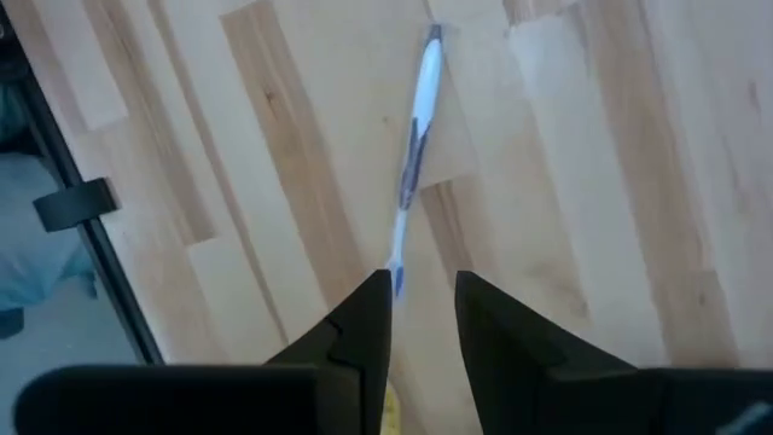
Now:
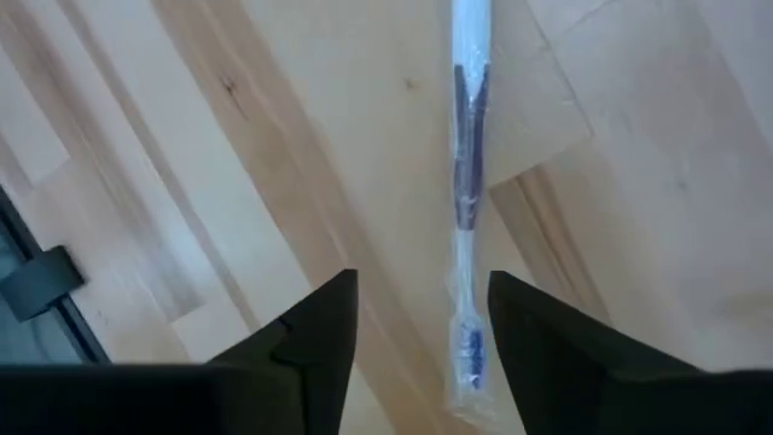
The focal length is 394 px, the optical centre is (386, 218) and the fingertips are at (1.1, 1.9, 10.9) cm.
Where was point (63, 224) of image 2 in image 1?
[109, 164]
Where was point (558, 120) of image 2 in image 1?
[462, 157]
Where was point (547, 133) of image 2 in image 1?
[455, 163]
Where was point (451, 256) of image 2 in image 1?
[392, 224]
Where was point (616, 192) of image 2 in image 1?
[485, 201]
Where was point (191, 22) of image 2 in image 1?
[251, 49]
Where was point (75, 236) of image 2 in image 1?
[117, 174]
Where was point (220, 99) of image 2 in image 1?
[260, 102]
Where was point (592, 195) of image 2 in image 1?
[473, 200]
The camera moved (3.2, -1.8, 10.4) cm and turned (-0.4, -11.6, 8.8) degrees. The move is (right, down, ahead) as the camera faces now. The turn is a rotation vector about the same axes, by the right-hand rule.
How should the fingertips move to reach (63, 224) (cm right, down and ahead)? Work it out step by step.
In image 1: (109, 164)
Lens distortion: small
With the camera's turn undone = (109, 164) rotated by (0.4, 11.6, -8.8) degrees = (210, 200)
Parallax in x = 210 - 63 = 147 px
Pixels from centre = 210 - 386 = -176 px
Depth = (focal length * move right - pixels from centre * move ahead) / parallax = (394 * 3.2 - (-176) * 10.4) / 147 = (1260.8 - (-1830.4)) / 147 = 3091.2 / 147 = 21.0 cm
Right of the camera ~ -17.5 cm
Down from the camera ~ 0.3 cm
From the fingertips = (right, down, depth) - fingertips = (-17.5, 0.3, 21.0) - (1.1, 1.9, 10.9) = (-18.6, -1.6, 10.1) cm
Between the fingers? no
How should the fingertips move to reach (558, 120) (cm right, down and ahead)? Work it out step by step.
In image 1: (462, 157)
Lens distortion: small, but the parallax is too slight for a reliable depth
Estimated depth ~ 14.1 cm
Right of the camera = (x - centre x) * depth / focal length = (558 - 386) * 14.1 / 394 = 6.2 cm
Down from the camera = (y - centre y) * depth / focal length = (120 - 218) * 14.1 / 394 = -3.5 cm
From the fingertips = (right, down, depth) - fingertips = (6.2, -3.5, 14.1) - (1.1, 1.9, 10.9) = (5.1, -5.4, 3.2) cm
Between the fingers? no
